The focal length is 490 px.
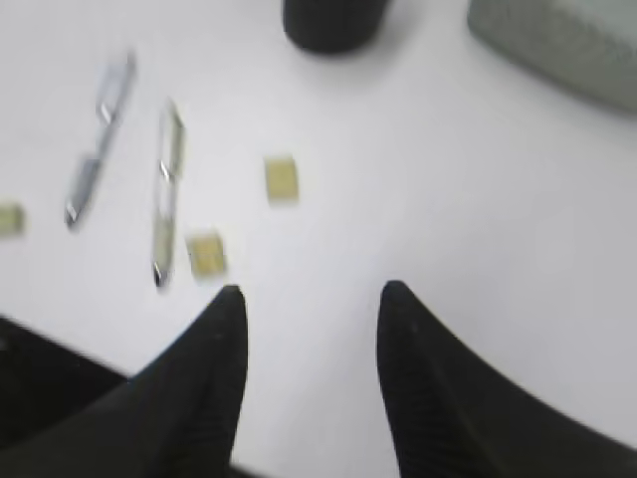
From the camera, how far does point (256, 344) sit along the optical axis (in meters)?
0.328

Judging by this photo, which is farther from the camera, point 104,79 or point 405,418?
point 104,79

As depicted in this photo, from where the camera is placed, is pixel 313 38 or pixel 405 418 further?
pixel 313 38

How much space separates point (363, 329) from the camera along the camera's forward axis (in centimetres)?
33.3

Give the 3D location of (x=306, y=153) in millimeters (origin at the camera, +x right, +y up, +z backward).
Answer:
(-10, 47, -345)

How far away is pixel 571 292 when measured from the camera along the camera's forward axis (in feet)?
1.135

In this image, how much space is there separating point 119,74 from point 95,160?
0.064 metres

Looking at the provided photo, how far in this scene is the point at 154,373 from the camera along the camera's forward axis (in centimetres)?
7.8

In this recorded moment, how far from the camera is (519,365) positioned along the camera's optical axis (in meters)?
0.338

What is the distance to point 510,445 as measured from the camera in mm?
60

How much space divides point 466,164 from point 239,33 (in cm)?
18.9

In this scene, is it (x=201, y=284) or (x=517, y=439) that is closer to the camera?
(x=517, y=439)

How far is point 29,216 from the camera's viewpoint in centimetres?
32.8

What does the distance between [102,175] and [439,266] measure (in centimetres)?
24.0

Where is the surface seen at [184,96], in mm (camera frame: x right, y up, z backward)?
(-96, 87, -345)

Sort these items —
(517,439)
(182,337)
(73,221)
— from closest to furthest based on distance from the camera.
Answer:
(517,439) → (182,337) → (73,221)

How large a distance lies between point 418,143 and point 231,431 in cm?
28.3

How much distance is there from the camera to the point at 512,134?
1.170 feet

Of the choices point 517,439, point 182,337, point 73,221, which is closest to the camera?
point 517,439

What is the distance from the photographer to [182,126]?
0.342 meters

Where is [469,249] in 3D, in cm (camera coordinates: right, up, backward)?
(10.4, -2.0, -34.4)

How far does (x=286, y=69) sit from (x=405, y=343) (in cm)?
29.2

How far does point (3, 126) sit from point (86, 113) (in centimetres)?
5.5
